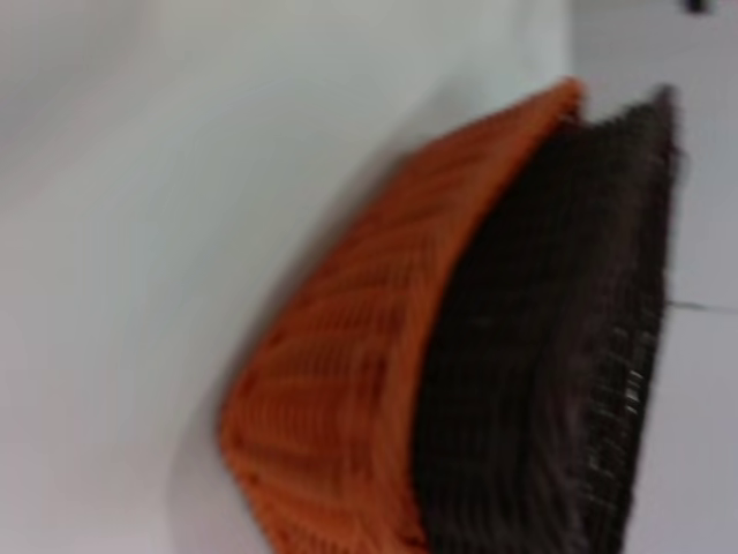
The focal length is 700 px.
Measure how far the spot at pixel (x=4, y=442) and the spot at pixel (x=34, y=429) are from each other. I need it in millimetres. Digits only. 10
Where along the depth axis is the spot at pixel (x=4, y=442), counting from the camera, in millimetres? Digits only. 207
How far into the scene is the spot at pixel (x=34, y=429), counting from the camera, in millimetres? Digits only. 215
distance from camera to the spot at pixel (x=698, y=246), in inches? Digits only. 26.7
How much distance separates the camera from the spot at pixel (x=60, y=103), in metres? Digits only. 0.212
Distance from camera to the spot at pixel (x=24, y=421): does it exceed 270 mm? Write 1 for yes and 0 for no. 0
